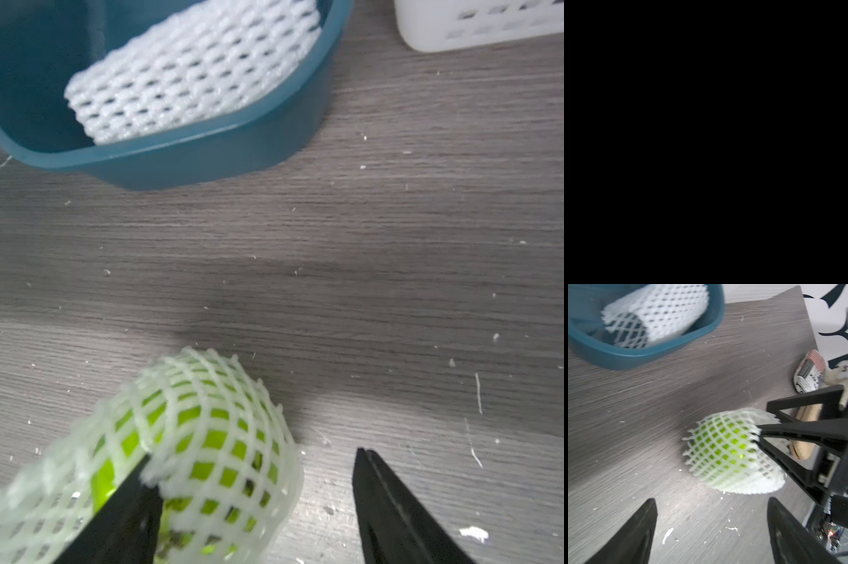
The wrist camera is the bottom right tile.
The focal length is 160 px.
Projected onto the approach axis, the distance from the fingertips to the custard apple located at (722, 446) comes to 6.4 centimetres.
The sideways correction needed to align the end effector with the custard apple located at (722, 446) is 1.4 centimetres right.
